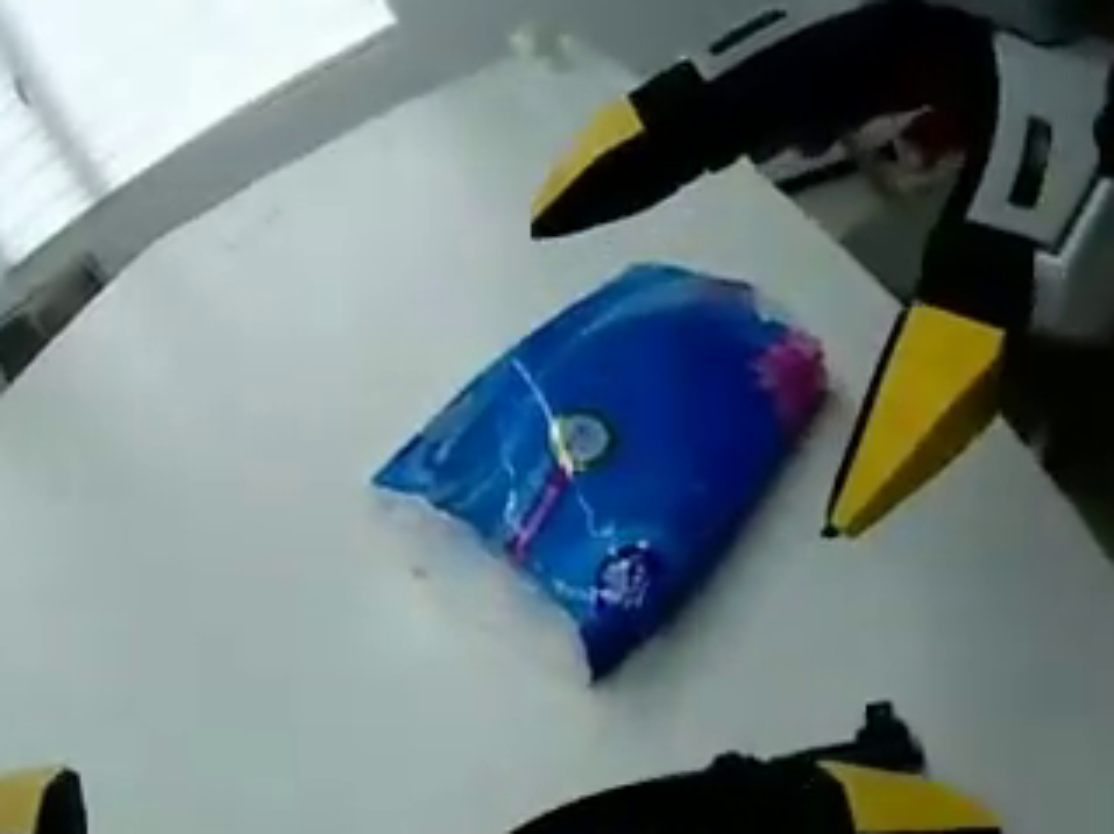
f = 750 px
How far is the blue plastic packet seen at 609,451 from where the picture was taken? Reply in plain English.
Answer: Along the camera's viewing axis, the blue plastic packet seen at 609,451 is 203 millimetres out.
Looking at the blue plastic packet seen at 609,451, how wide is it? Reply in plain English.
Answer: In reality, the blue plastic packet seen at 609,451 is 84 millimetres wide.
